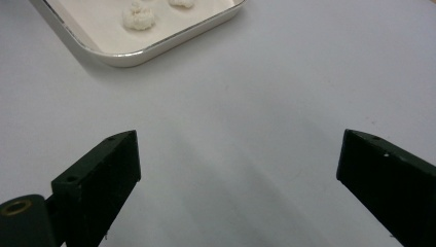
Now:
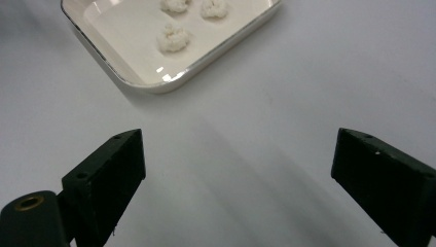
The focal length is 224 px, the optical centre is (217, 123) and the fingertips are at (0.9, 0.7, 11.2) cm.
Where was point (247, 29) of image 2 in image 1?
[211, 20]
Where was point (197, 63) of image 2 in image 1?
[162, 42]
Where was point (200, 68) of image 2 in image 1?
[163, 49]
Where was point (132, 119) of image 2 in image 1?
[88, 88]
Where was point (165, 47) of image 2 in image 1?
[129, 24]
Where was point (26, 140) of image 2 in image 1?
out of view
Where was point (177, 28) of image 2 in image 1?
[144, 8]
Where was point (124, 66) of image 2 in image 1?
[83, 35]
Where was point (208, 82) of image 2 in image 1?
[169, 64]
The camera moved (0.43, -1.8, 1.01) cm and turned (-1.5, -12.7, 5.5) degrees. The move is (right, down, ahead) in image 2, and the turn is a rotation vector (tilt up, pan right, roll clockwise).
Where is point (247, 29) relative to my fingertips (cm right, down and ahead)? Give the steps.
Match in image 1: (211, 20)
Lens distortion: small
Without the rotation = (211, 20) rotated by (1.5, 12.7, -5.5) degrees = (251, 10)
Parallax in y = 10 - 29 = -19 px
Pixels from centre = 10 - 123 = -113 px
Depth = (focal length * move down - pixels from centre * move ahead) / parallax = (224 * (-1.8) - (-113) * 1.01) / (-19) = (-403.2 - (-114.13)) / (-19) = -289.07 / (-19) = 15.2 cm
Right of the camera = (x - centre x) * depth / focal length = (247 - 217) * 15.2 / 224 = 2.0 cm
Down from the camera = (y - centre y) * depth / focal length = (29 - 123) * 15.2 / 224 = -6.4 cm
From the fingertips = (right, down, depth) - fingertips = (2.0, -6.4, 15.2) - (0.9, 0.7, 11.2) = (1.1, -7.1, 4.0) cm
Between the fingers? no
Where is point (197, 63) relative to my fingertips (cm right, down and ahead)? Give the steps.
Match in image 1: (162, 42)
Lens distortion: small
Without the rotation = (162, 42) rotated by (1.5, 12.7, -5.5) degrees = (205, 41)
Parallax in y = 41 - 63 = -22 px
Pixels from centre = 41 - 123 = -82 px
Depth = (focal length * move down - pixels from centre * move ahead) / parallax = (224 * (-1.8) - (-82) * 1.01) / (-22) = (-403.2 - (-82.82)) / (-22) = -320.38 / (-22) = 14.6 cm
Right of the camera = (x - centre x) * depth / focal length = (197 - 217) * 14.6 / 224 = -1.3 cm
Down from the camera = (y - centre y) * depth / focal length = (63 - 123) * 14.6 / 224 = -3.9 cm
From the fingertips = (right, down, depth) - fingertips = (-1.3, -3.9, 14.6) - (0.9, 0.7, 11.2) = (-2.2, -4.6, 3.4) cm
Between the fingers? no
